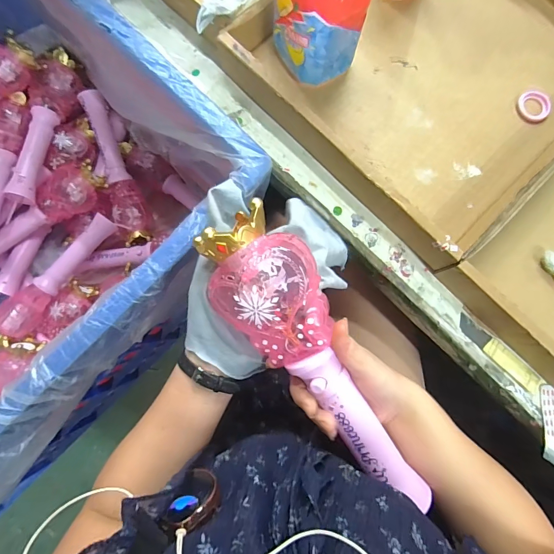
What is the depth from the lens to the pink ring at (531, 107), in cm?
42.6
